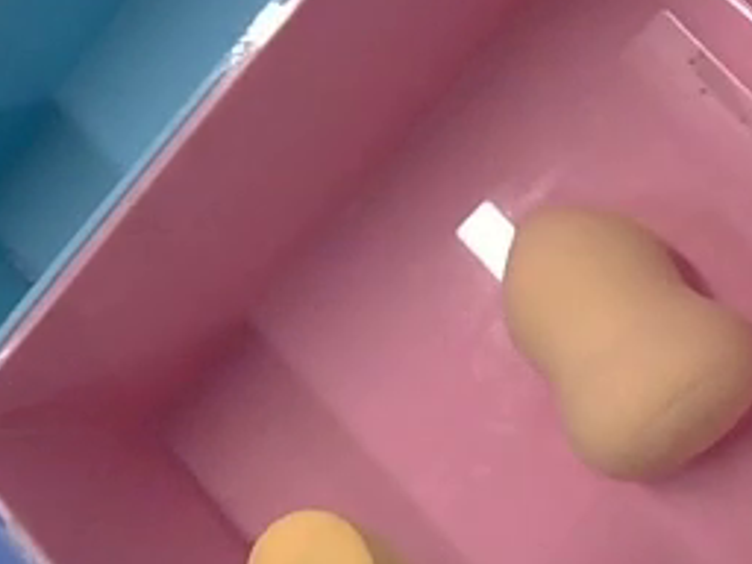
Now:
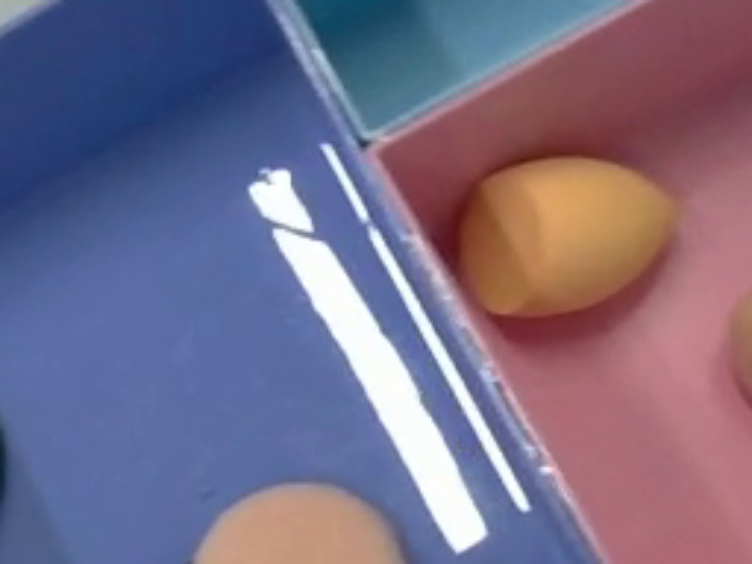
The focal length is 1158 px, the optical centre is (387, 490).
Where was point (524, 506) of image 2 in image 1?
out of view
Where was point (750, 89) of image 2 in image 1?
[461, 99]
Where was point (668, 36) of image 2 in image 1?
[262, 137]
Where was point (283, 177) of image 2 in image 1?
out of view
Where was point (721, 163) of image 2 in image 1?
[450, 209]
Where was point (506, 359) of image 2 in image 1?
hidden
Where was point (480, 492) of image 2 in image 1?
out of view
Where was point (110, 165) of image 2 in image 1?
out of view
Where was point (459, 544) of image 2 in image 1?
out of view
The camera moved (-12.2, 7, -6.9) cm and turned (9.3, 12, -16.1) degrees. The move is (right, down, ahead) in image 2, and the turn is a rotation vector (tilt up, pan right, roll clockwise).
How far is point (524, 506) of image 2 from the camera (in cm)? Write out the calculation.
Same point in image 1: out of view, so can't triangulate
Estimated depth ≈ 31.6 cm
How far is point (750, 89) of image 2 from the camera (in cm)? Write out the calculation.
Same point in image 1: (461, 99)
Lens distortion: small
Without the rotation = (461, 99) rotated by (-9.3, -12, 16.1) degrees = (298, 298)
Disparity in x = 298 - 750 = -452 px
Pixels from centre = 298 - 387 = -89 px
Depth = (focal length × move right - pixels from centre × move ahead) / disparity = (1158 × (-12.2) - (-89) × (-6.9)) / (-452) = (-14127.6 - 614.1) / (-452) = -14741.7 / (-452) = 32.6 cm
